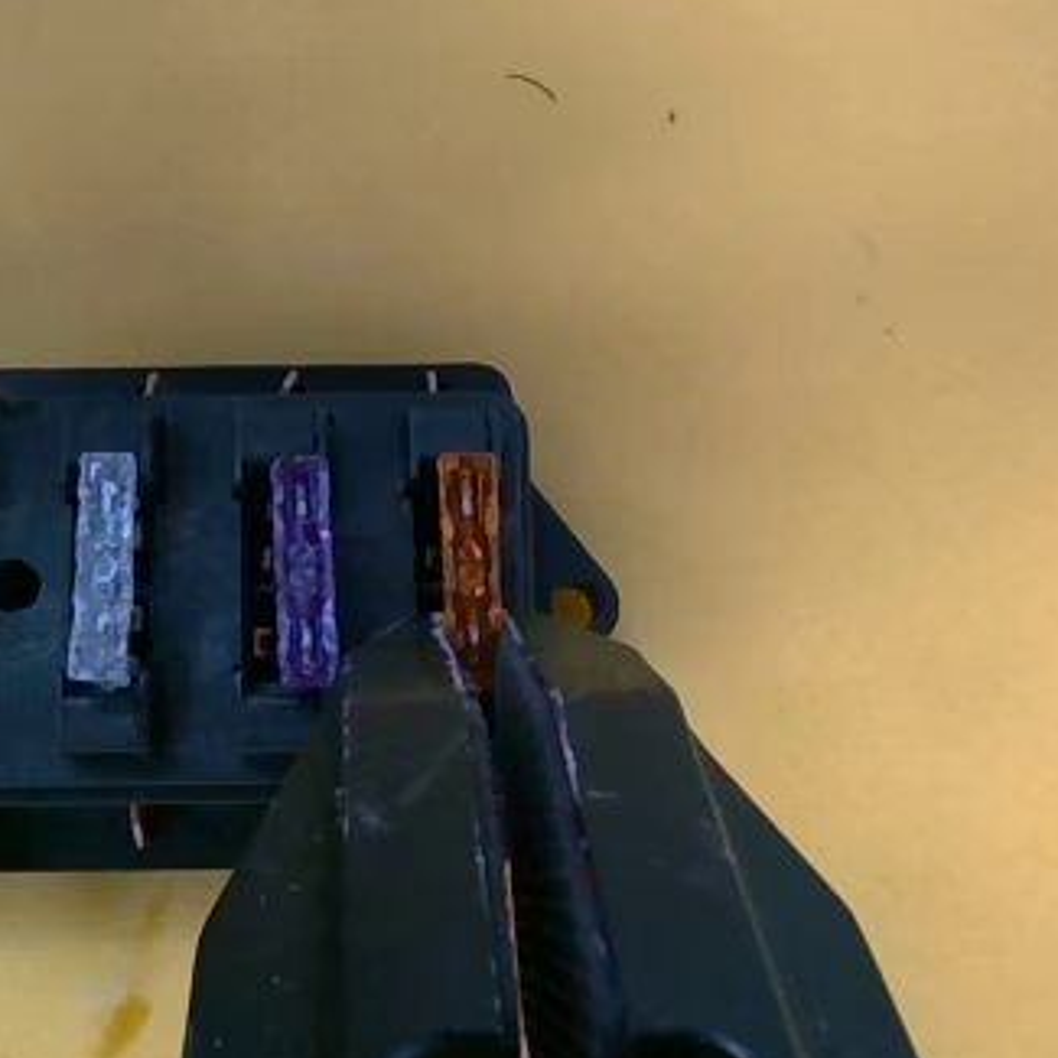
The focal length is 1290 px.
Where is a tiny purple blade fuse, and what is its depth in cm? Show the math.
Pixel: (301, 483)
Edge pixels: (300, 456), (309, 687)
Apparent size = sqrt((309 - 300)^2 + (687 - 456)^2) = 231 px
Real size: about 2.0 cm
Distance from the camera = focal length * real size / apparent size = 1290 * 2.0 / 231 = 11.2 cm
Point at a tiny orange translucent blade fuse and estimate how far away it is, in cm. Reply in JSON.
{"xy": [473, 613], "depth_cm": 10.6}
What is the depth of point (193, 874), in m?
0.129
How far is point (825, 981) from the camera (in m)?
0.062
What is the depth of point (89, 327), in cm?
14.1
